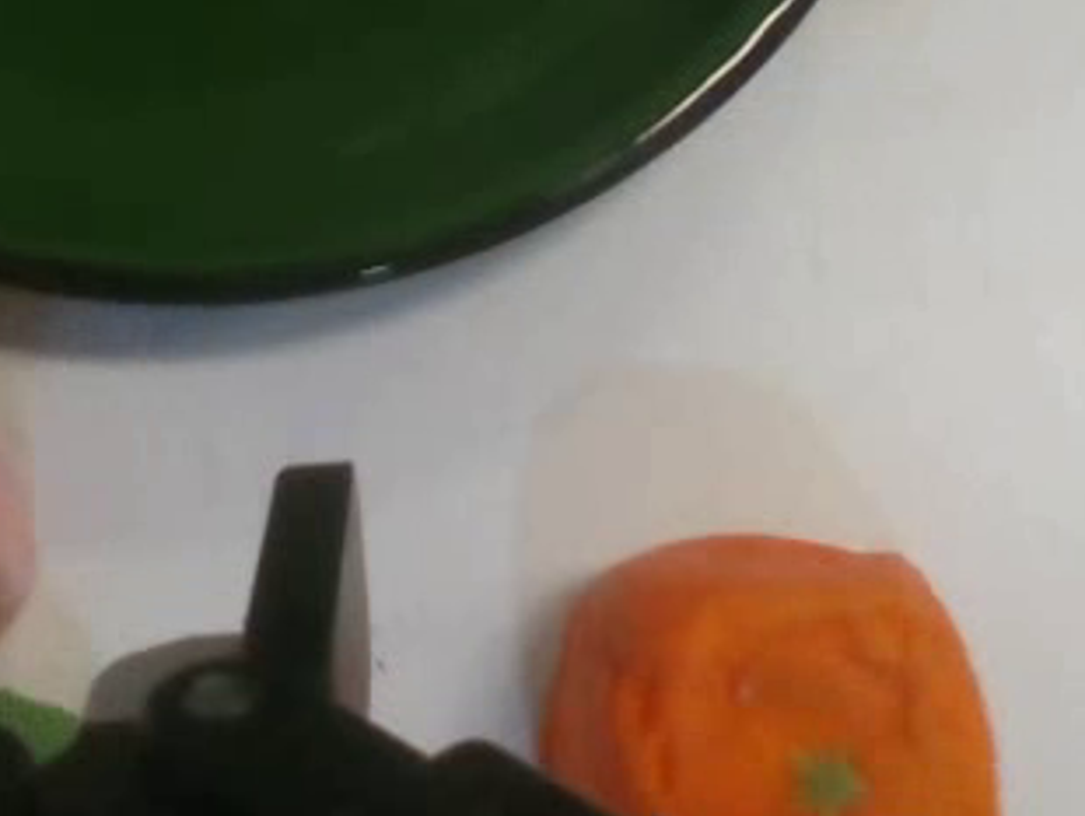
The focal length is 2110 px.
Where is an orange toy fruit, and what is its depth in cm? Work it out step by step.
Location: (768, 691)
Endpoints: (541, 725), (976, 673)
Span in the image = sqrt((976 - 541)^2 + (725 - 673)^2) = 438 px
Real span ≈ 5.9 cm
Depth = focal length * real span / span in the image = 2110 * 5.9 / 438 = 28.4 cm
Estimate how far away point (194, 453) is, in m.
0.320
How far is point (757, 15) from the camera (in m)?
0.313
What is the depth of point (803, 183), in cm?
33.4
